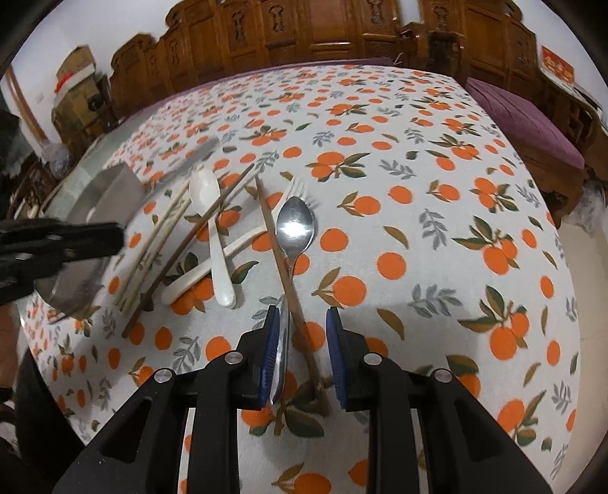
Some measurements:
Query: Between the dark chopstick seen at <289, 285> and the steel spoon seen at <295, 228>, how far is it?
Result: approx 4cm
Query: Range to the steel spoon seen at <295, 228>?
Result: Estimated at 17cm.
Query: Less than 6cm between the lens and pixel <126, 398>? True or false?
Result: false
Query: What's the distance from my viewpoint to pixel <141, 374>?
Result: Roughly 14cm from the viewpoint.
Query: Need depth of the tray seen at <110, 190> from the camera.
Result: The tray seen at <110, 190> sits about 20cm away.
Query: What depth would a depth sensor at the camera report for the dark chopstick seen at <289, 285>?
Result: Its depth is about 16cm.
